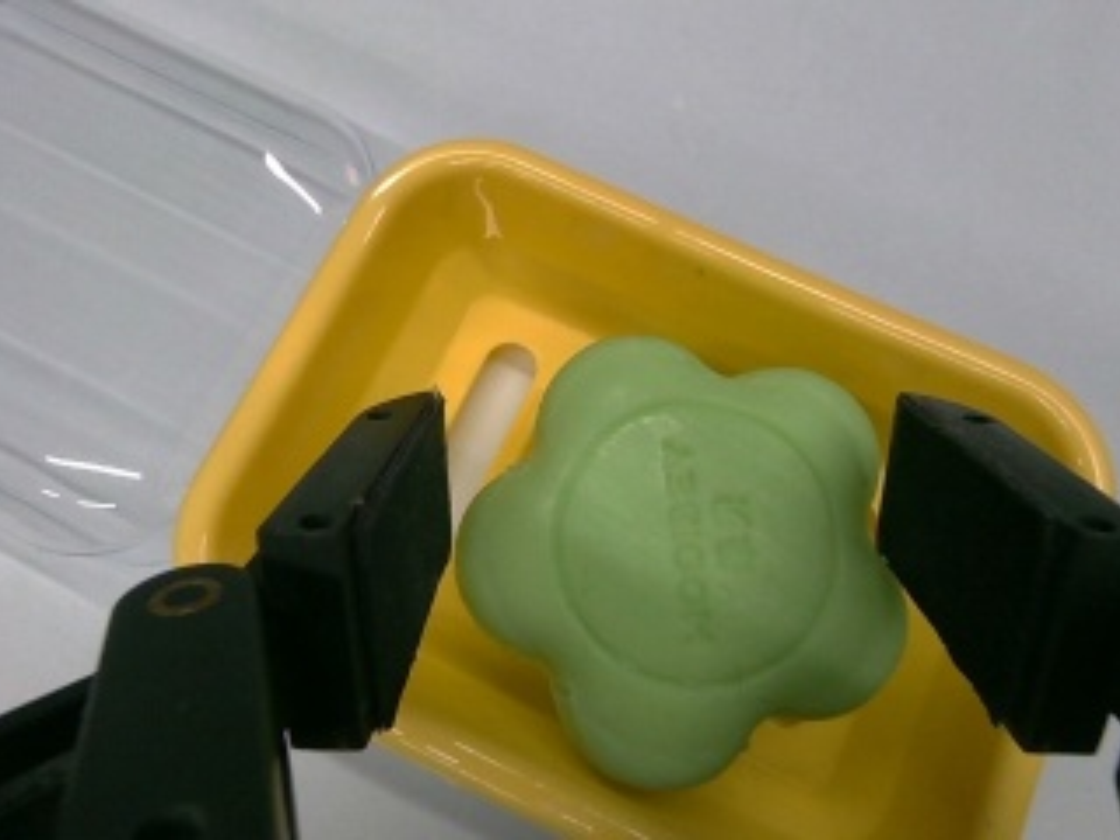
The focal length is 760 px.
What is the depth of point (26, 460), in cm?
14.9
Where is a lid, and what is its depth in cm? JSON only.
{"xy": [110, 197], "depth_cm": 16.3}
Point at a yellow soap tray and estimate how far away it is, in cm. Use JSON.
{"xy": [502, 264], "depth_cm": 14.4}
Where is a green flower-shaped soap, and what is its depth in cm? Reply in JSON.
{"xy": [670, 568], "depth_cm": 10.1}
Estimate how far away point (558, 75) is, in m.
0.17
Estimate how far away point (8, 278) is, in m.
0.16
